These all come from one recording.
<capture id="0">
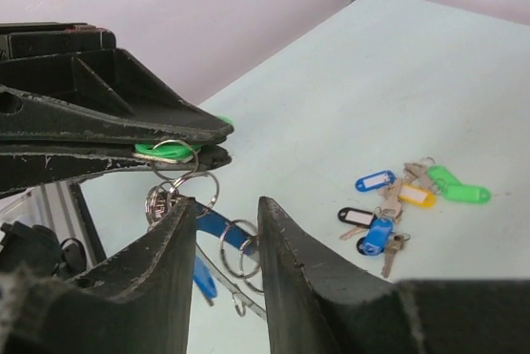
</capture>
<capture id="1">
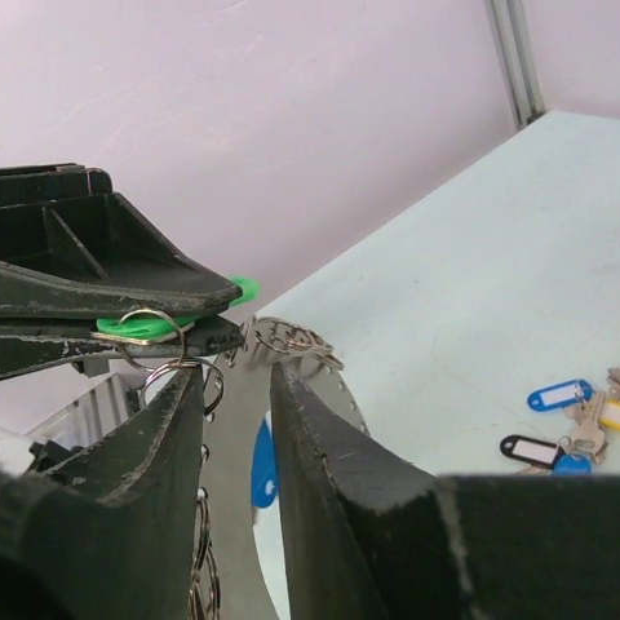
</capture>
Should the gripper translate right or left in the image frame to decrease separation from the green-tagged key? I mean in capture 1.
left
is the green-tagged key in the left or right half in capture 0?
right
